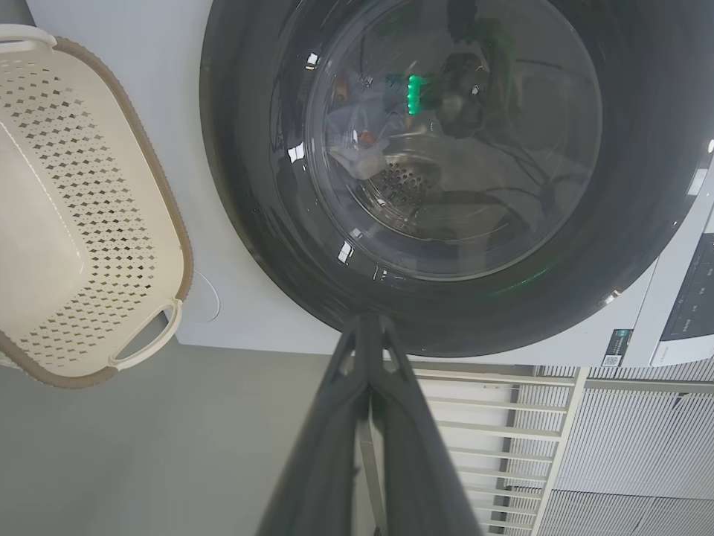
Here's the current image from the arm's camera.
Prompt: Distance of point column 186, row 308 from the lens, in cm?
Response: Close to 54.9cm.

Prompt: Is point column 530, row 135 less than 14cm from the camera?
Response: No.

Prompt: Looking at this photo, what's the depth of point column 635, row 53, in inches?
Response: Maybe 10.1in.

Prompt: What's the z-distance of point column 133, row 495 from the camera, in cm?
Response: Depth: 53.2cm.

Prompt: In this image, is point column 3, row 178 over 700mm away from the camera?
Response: No.

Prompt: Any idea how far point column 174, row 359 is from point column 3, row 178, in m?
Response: They're about 0.344m apart.

